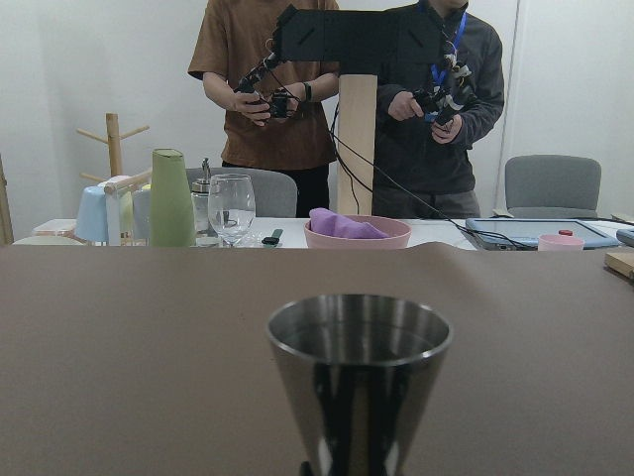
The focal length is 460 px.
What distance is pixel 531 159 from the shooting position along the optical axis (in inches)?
85.78

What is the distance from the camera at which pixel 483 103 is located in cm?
151.9

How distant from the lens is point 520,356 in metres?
0.377

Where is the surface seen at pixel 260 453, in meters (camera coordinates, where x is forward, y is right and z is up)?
(0.264, -0.033, -0.122)

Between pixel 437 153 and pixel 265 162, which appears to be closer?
pixel 437 153

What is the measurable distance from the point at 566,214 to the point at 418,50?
143.7 cm

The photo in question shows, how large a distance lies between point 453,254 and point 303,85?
106.9cm

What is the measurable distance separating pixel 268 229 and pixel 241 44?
29.80 inches

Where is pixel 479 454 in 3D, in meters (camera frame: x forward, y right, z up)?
(0.266, 0.094, -0.124)

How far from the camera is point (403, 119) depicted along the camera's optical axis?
4.658 ft

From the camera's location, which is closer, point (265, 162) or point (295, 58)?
point (295, 58)

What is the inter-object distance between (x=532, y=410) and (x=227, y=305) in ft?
0.940

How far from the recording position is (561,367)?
1.184 feet

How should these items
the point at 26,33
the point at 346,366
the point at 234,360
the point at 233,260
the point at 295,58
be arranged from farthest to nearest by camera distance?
the point at 26,33 → the point at 295,58 → the point at 233,260 → the point at 234,360 → the point at 346,366

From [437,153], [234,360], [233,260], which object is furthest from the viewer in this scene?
[437,153]

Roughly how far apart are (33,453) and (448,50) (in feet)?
4.074

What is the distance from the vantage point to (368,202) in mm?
1259

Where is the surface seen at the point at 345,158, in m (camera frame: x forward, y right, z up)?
(1.228, 0.074, 0.220)

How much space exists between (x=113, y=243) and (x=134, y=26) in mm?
1956

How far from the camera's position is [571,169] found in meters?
2.170

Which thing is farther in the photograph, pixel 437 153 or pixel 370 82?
pixel 437 153

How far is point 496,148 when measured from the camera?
254.9 centimetres

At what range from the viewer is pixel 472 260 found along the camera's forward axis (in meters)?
0.625
